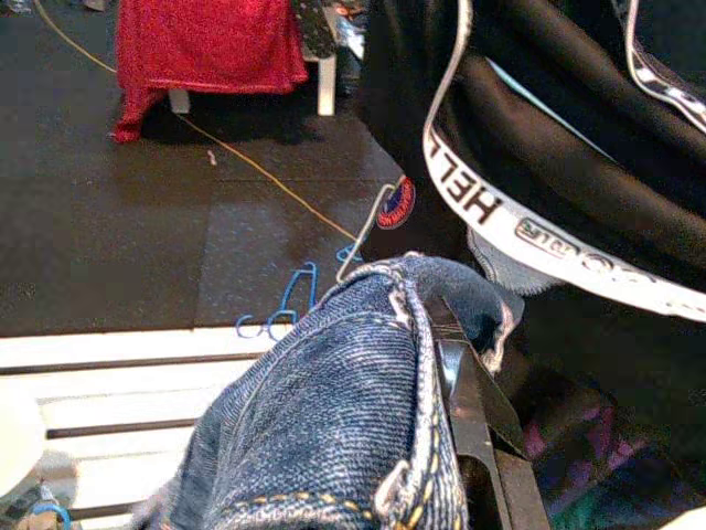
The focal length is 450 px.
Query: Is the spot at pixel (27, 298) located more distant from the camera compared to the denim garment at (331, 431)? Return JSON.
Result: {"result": true}
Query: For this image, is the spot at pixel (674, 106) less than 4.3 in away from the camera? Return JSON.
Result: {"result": false}
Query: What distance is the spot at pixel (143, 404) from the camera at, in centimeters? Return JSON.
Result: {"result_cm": 79.8}
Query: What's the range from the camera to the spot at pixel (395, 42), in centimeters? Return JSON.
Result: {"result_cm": 25.3}
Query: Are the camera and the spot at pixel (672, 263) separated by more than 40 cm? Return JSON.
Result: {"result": false}
